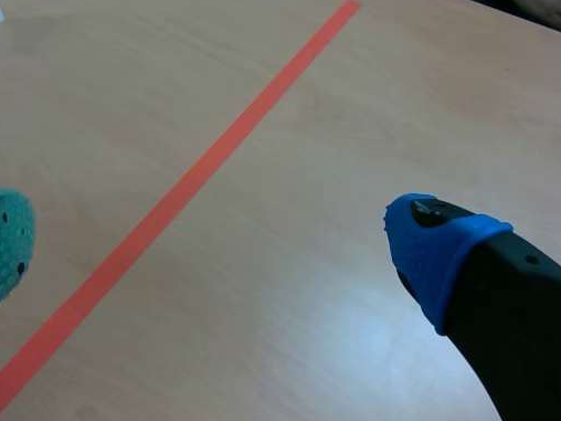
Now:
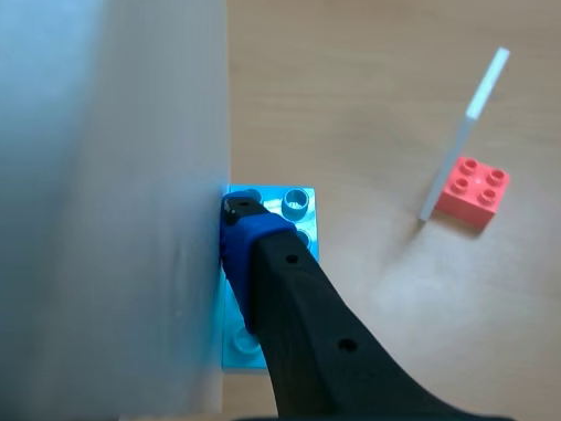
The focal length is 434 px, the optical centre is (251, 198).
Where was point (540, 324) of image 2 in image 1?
out of view
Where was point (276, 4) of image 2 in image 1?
[464, 105]
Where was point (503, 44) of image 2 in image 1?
out of view
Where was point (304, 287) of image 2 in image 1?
on the gripper
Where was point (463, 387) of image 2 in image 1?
out of view
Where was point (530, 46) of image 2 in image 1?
out of view
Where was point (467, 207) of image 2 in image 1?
out of view
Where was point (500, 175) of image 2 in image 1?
out of view
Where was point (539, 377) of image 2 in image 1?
out of view
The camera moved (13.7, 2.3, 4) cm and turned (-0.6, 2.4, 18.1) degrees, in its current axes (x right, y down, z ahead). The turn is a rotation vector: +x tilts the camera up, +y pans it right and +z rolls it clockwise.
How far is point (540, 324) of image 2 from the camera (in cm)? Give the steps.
Same point in image 1: out of view, so can't triangulate
Depth by eye ≈ 23.9 cm
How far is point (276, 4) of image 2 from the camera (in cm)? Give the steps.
Same point in image 1: (464, 105)
Lens distortion: small
Without the rotation = (464, 105) rotated by (0.6, -2.4, -18.1) degrees = (404, 44)
Shift in x = 404 - 276 = 128 px
Pixels from centre = 404 - 251 = 153 px
Depth = (focal length · move right - pixels from centre · move ahead) / shift = (434 · 13.7 - 153 · 4) / 128 = (5945.8 - 612) / 128 = 5333.8 / 128 = 41.7 cm
